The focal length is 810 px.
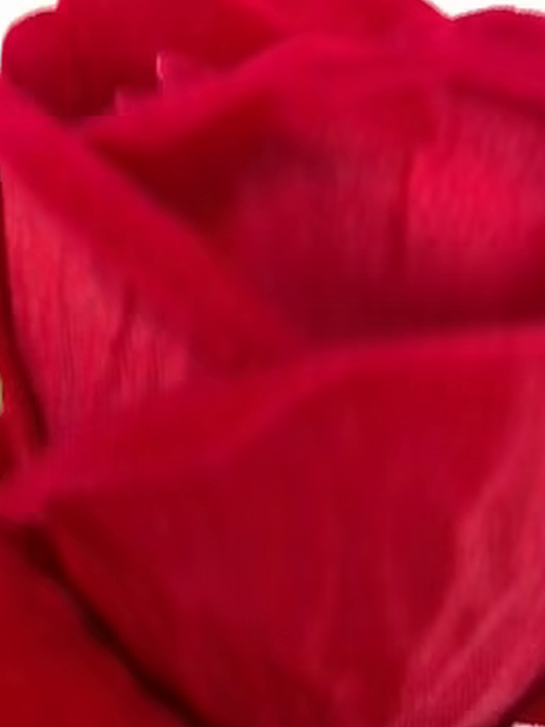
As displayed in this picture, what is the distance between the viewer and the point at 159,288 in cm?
5.9

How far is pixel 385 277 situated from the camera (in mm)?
64

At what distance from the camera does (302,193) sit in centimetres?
6.3

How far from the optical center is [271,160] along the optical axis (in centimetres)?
6.2

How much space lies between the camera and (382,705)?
0.206 feet

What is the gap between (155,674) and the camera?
2.59 inches
